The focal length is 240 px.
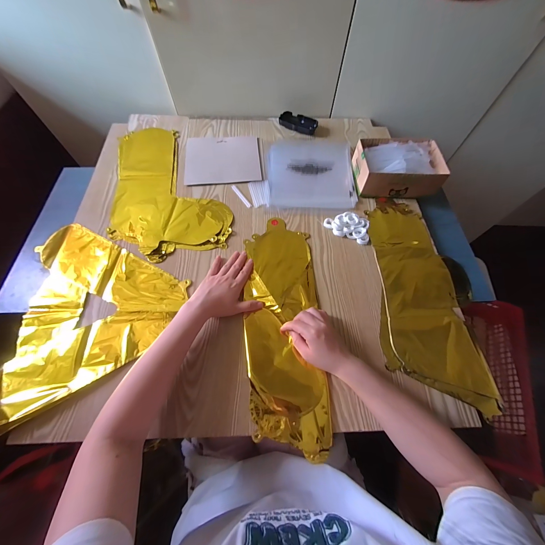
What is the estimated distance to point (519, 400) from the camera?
678mm

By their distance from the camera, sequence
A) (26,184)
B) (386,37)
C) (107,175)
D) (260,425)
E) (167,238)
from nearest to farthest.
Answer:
(260,425) → (167,238) → (107,175) → (386,37) → (26,184)

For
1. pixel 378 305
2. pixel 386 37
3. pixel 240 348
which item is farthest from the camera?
pixel 386 37

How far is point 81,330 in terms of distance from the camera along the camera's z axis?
17.13 inches

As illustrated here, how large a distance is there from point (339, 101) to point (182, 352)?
2.940ft

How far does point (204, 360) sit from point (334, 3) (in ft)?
2.719

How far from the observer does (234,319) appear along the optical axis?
447mm

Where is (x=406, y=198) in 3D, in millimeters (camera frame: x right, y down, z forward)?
(332, -183, 592)

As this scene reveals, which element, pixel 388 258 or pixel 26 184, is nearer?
pixel 388 258

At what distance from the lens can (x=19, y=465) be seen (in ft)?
2.187

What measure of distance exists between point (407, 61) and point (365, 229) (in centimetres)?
59.3

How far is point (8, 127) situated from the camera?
76.0cm

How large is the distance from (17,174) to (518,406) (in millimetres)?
1698

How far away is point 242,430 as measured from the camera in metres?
0.367

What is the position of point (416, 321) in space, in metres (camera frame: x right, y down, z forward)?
(0.269, 0.091, 0.448)

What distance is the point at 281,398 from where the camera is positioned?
384 millimetres

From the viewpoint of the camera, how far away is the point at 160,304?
46.0 centimetres

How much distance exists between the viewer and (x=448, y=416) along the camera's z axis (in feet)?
1.264

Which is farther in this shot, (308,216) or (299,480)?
(308,216)

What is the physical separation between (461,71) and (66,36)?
111.6 cm

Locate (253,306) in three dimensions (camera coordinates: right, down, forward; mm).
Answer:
(-36, 64, 445)

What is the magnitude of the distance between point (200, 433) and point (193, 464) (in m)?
0.229

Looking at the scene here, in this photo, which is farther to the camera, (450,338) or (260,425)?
(450,338)
